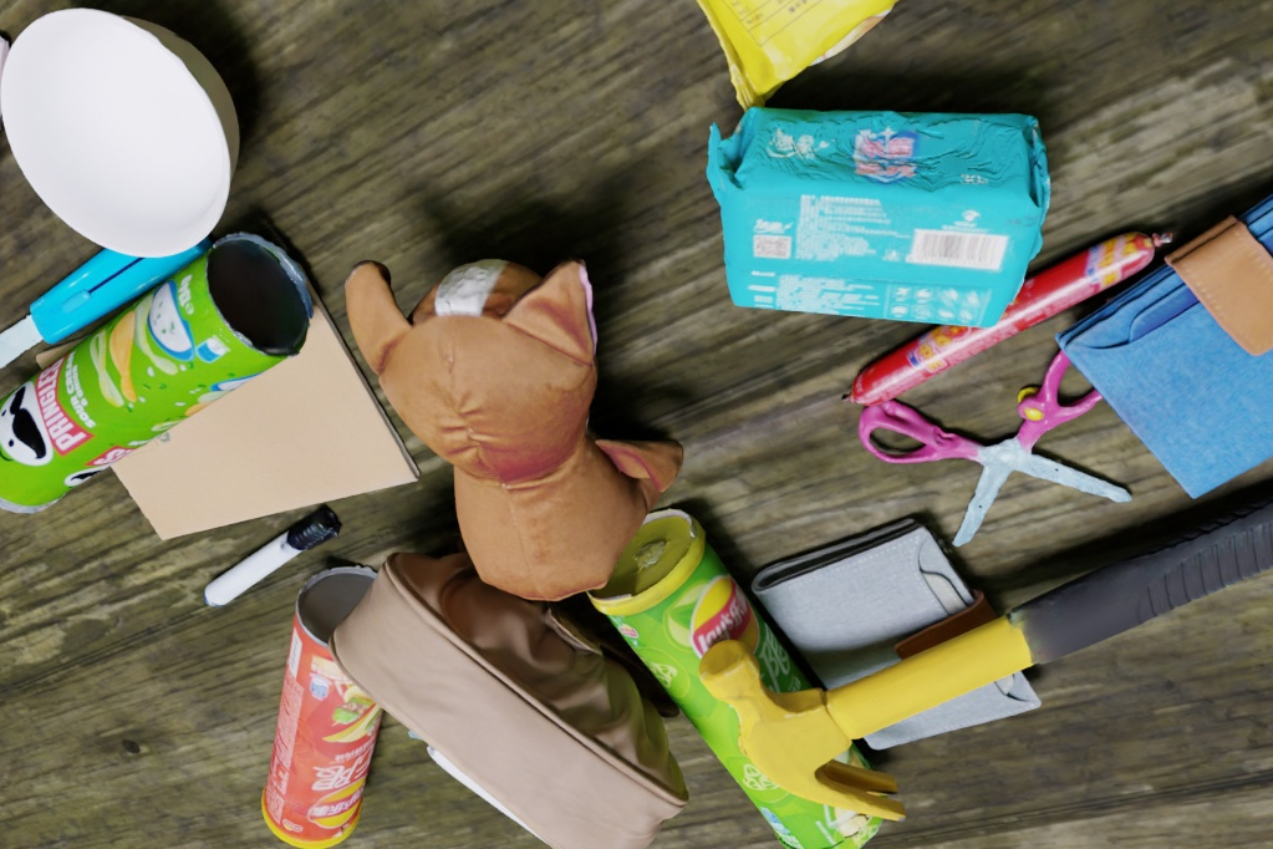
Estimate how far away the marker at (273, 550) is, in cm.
73.6
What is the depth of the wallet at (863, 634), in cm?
61.2
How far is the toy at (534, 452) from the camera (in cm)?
55.3
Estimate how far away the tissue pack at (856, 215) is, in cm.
47.0
